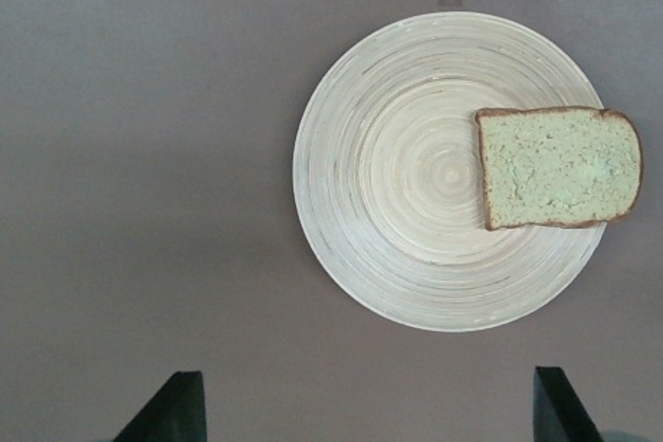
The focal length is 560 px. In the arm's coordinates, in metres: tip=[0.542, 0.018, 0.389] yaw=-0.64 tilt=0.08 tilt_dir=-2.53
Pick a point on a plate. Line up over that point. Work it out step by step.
Plate: at (389, 173)
Where the gripper would land: (407, 166)
Gap right in the picture ≈ -0.017 m
Gap up in the picture ≈ -0.007 m
Picture right, in the arm's axes = (cos(yaw), sin(yaw)) = (cos(-0.64), sin(-0.64)) = (0.802, -0.597)
Picture up, in the arm's axes = (-sin(yaw), cos(yaw)) = (0.597, 0.802)
Move = gap right × picture right + gap up × picture up = -0.017 × (0.802, -0.597) + (-0.007) × (0.597, 0.802) = (-0.018, 0.005) m
Target = tip + move = (0.542, 0.018) + (-0.018, 0.005) = (0.524, 0.023) m
Distance to move = √((-0.018)² + 0.005²) = 0.019 m
Already lined up (within 0.02 m)? 0.019 < 0.02, so yes
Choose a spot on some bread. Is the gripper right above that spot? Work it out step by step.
Bread: at (561, 166)
Where the gripper would land: (407, 166)
Gap right in the picture ≈ 0.141 m
Gap up in the picture ≈ 0.004 m
Picture right, in the arm's axes = (cos(yaw), sin(yaw)) = (cos(-0.64), sin(-0.64)) = (0.802, -0.597)
Picture up, in the arm's axes = (-sin(yaw), cos(yaw)) = (0.597, 0.802)
Move = gap right × picture right + gap up × picture up = 0.141 × (0.802, -0.597) + 0.004 × (0.597, 0.802) = (0.115, -0.081) m
Target = tip + move = (0.542, 0.018) + (0.115, -0.081) = (0.657, -0.063) m
Distance to move = √(0.115² + (-0.081)²) = 0.141 m
Lined up (within 0.02 m)? 0.141 ≥ 0.02, so no
